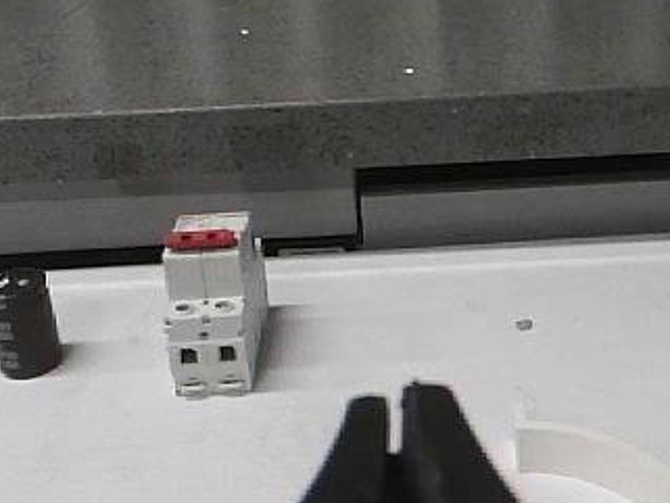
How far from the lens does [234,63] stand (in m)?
0.631

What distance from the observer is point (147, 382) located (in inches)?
19.84

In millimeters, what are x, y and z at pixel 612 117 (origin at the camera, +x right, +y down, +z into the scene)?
(151, -72, 548)

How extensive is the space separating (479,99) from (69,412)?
0.259 metres

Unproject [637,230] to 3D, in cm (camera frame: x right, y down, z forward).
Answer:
(17.8, -1.2, 59.7)

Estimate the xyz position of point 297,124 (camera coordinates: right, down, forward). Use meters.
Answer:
(-0.020, -0.069, 0.559)

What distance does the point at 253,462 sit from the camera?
44.2 cm

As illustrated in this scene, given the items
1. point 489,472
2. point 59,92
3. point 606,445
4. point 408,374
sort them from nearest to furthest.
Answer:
point 489,472 → point 606,445 → point 408,374 → point 59,92

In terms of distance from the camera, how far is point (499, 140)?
557 millimetres

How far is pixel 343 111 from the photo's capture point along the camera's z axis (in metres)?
0.554

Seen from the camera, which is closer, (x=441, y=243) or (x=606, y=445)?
(x=606, y=445)

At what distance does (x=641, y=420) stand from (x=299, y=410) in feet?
0.496

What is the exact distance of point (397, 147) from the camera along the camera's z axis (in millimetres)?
562

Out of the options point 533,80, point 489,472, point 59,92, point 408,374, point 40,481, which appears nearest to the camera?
point 489,472

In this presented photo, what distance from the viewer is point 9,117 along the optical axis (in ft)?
1.854

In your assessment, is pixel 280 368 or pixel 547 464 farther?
pixel 280 368

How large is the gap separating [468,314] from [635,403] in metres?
0.109

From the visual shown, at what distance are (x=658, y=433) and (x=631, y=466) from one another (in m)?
0.045

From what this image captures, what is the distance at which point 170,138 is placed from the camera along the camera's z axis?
566 mm

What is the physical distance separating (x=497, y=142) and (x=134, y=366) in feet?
0.734

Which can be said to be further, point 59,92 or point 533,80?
point 59,92

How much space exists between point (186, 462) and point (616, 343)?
21.0cm

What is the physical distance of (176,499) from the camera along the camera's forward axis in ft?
1.398
